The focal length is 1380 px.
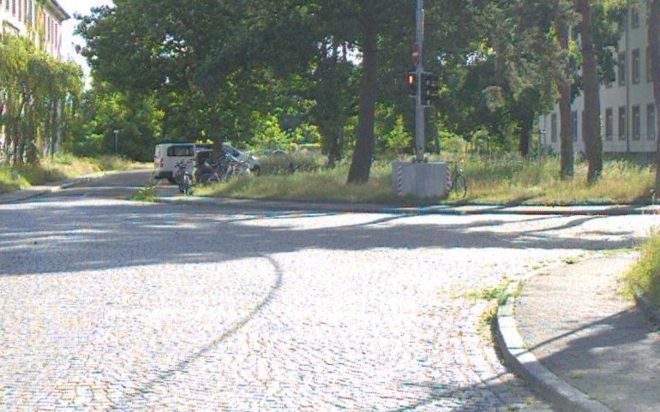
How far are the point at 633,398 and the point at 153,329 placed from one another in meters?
4.66

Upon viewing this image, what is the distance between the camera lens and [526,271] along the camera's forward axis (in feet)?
56.9

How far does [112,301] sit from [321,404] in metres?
5.79

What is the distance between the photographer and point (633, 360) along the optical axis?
10.0 metres

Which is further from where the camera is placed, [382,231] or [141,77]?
[141,77]

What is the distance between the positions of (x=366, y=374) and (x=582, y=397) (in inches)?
67.9

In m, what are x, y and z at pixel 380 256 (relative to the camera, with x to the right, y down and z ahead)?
(0.71, 0.69, 20.00)

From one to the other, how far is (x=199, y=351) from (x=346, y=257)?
30.9 ft

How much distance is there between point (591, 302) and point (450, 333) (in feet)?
6.27

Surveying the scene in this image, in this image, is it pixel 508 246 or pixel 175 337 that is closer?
pixel 175 337

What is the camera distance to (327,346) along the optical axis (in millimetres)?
11030

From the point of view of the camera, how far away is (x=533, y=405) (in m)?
8.76

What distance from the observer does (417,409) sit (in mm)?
8601

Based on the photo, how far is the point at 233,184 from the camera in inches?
1768

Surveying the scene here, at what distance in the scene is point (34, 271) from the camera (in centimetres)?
1767

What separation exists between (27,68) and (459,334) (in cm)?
5747

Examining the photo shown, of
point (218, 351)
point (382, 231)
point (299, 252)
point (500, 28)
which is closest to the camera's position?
point (218, 351)

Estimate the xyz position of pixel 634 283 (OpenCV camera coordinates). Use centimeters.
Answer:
(322, 78, 1490)

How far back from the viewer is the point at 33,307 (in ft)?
44.8

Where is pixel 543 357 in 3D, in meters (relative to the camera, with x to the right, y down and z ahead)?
(1.54, 1.05, 10.23)

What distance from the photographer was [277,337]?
1153cm

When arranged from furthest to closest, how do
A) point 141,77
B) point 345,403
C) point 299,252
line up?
point 141,77 > point 299,252 > point 345,403
